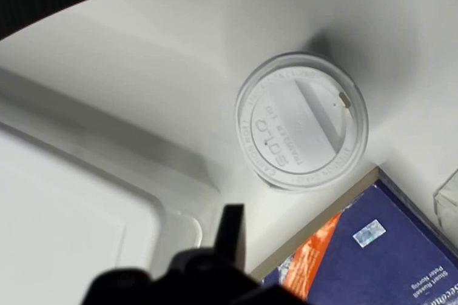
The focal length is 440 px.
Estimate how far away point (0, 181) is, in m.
0.345
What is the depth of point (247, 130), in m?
0.289
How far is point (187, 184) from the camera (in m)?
0.435
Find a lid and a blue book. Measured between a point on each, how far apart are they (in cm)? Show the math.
Lid: pixel (302, 114), depth ≈ 27.8 cm
Blue book: pixel (375, 267), depth ≈ 36.5 cm
Offset across the image ≈ 13.1 cm
Depth offset = 36.5 - 27.8 = 8.7 cm
Straight-line distance = √(offset across the image² + depth offset²) = √(13.1² + 8.7²) = 15.7 cm
